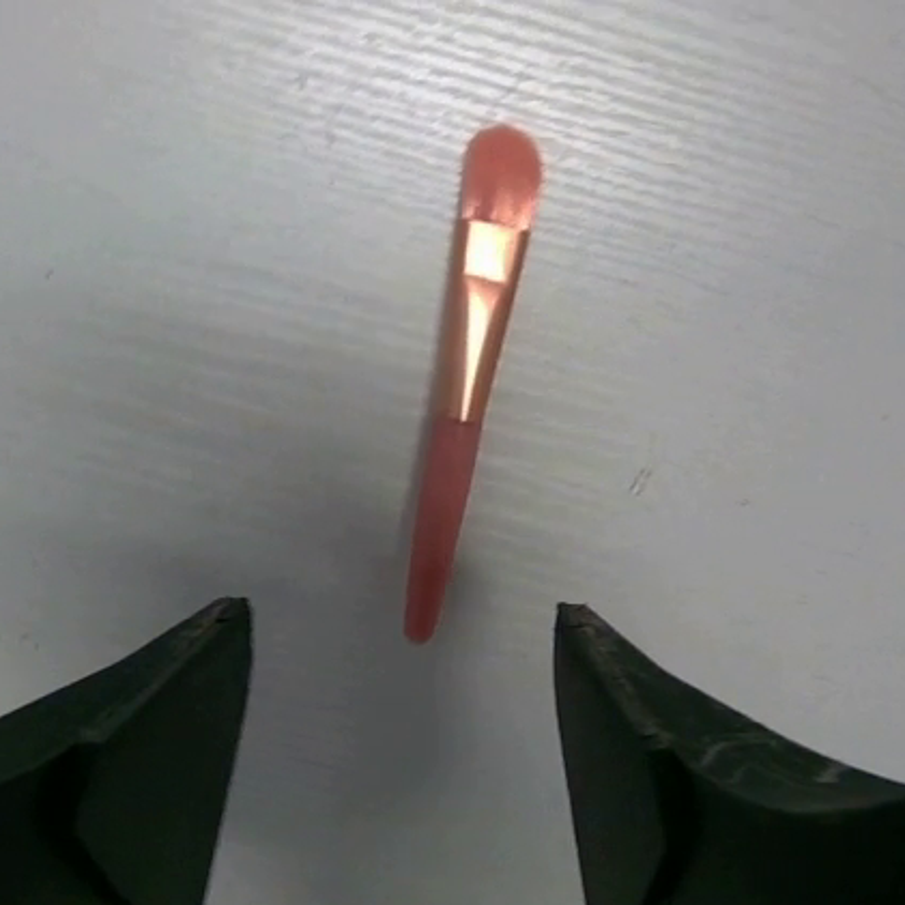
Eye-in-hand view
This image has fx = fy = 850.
So is the makeup brush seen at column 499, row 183 left of the fingers, or right of them?
Answer: Right
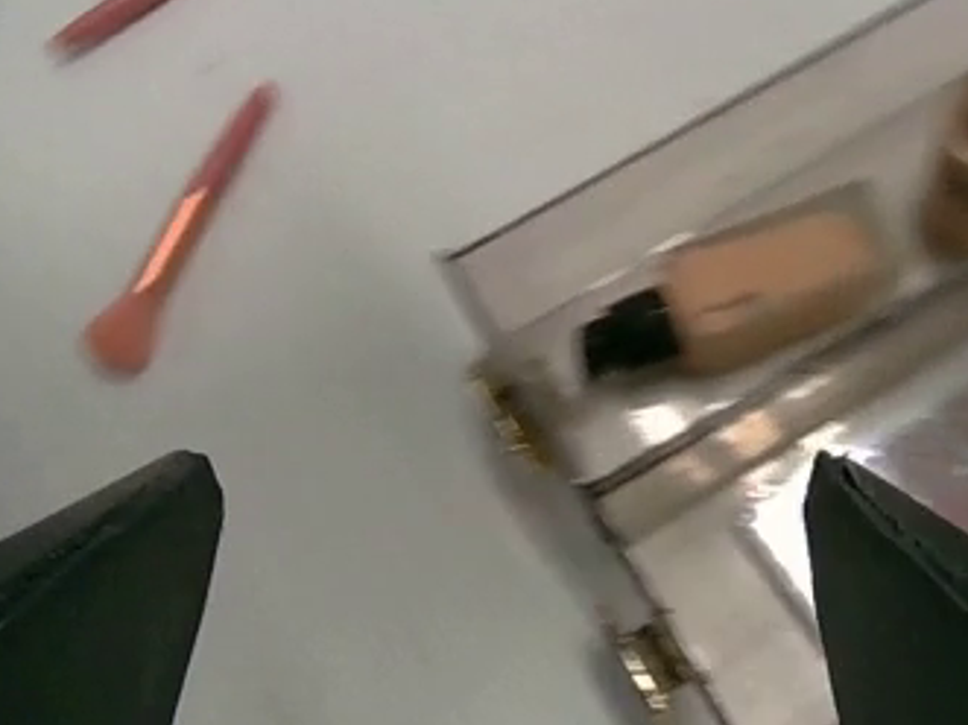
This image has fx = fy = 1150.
So is the tan bottle seen at column 744, row 293 left of the fingers, or right of them?
Answer: Right
